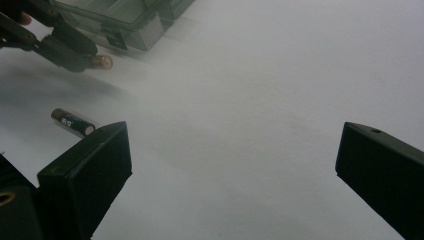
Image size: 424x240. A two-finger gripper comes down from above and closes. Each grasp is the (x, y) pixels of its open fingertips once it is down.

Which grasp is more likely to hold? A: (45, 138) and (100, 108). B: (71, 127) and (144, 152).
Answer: A

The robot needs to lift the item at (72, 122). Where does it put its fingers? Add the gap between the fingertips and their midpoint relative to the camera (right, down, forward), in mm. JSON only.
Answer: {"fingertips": [[62, 138], [87, 110]], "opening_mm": 36, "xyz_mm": [-139, 5, 221]}

